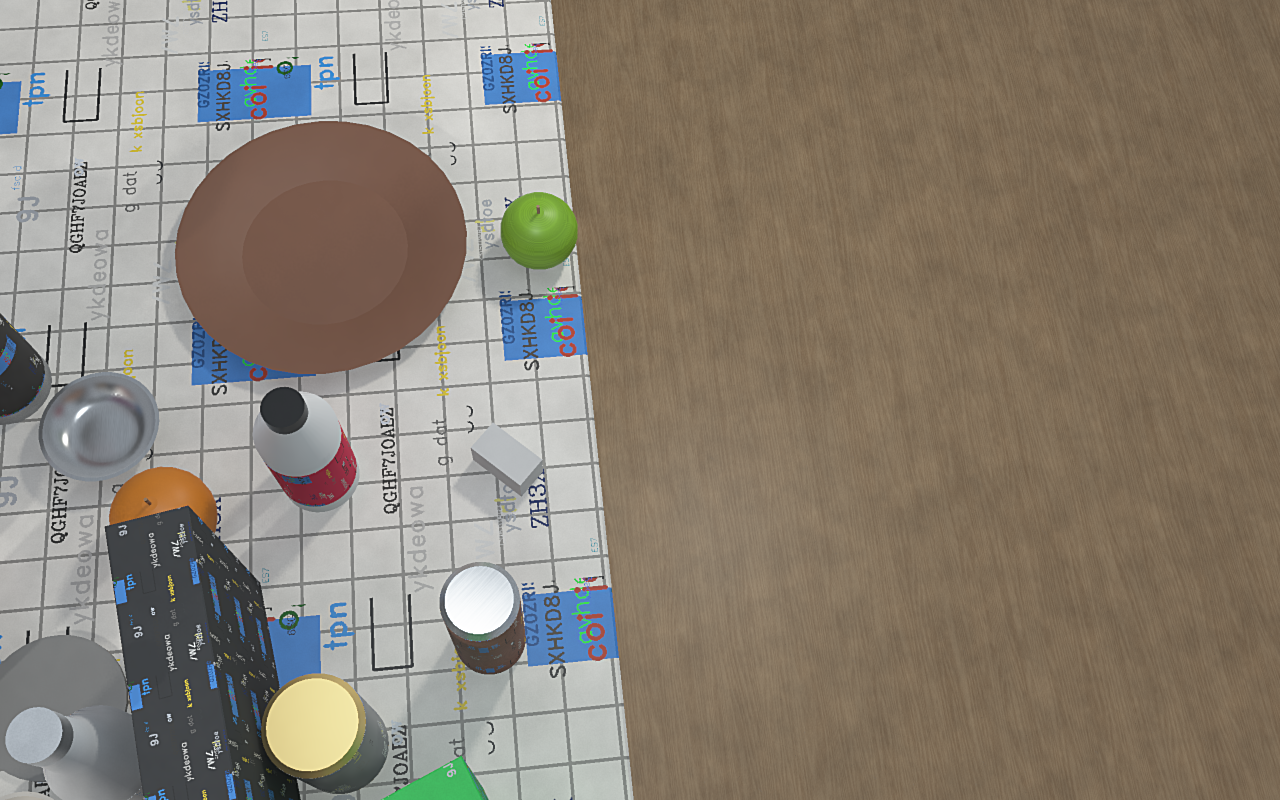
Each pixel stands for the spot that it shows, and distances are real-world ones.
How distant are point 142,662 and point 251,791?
0.10 m

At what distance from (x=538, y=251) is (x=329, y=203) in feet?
0.65

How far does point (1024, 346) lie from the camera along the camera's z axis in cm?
210.5

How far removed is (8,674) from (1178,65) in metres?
2.19

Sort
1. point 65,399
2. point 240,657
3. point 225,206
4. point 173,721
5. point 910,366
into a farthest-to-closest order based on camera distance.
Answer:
point 910,366 → point 225,206 → point 65,399 → point 240,657 → point 173,721

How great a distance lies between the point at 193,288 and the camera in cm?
103.1

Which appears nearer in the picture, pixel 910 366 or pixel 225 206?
pixel 225 206

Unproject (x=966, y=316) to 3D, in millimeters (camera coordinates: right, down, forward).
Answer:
(548, -140, 2120)

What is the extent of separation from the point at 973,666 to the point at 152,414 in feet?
4.35

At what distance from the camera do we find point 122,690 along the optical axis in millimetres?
921

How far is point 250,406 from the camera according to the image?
3.325 ft

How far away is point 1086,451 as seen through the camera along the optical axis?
204.0 centimetres

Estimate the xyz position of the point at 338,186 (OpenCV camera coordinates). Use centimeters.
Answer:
(-26.0, -18.4, 108.9)

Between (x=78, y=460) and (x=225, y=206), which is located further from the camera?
(x=225, y=206)

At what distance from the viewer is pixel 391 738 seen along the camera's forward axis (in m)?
0.92

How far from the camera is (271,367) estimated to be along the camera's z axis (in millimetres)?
1007

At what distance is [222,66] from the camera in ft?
3.72
